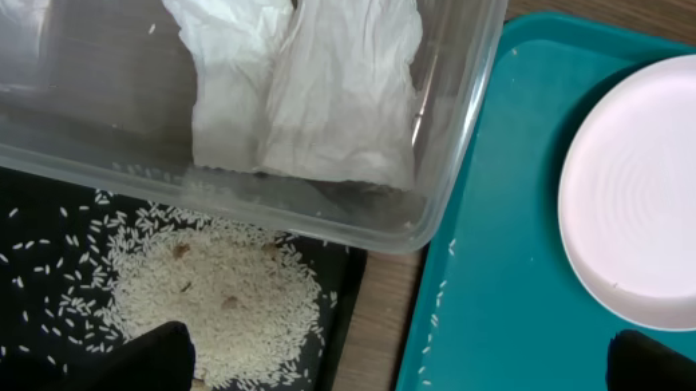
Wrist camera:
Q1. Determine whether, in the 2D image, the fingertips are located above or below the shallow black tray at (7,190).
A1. Below.

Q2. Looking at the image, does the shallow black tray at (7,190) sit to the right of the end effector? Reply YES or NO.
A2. NO.

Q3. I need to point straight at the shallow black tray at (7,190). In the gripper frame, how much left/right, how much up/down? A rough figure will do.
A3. 0.25 m to the left, then 0.05 m down.

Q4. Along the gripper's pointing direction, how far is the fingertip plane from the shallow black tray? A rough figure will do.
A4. 0.18 m.

